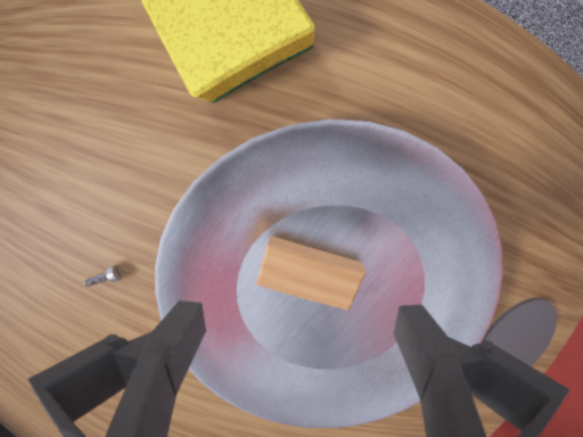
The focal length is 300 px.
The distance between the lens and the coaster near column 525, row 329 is 17 cm.
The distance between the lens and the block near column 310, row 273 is 15 cm.
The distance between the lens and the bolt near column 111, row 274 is 17 cm.
